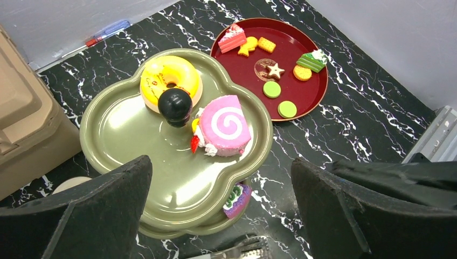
The black knob stays where it is. Does the tan toolbox located at x=39, y=132 need to be moved left or right to reach it?

right

With respect to the picture, does the tan toolbox located at x=39, y=132 head down or up to reach the yellow doughnut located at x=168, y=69?

up

Looking at the tan toolbox located at x=39, y=132, would the black knob have to come closer to the camera or go farther from it to end up there?

farther

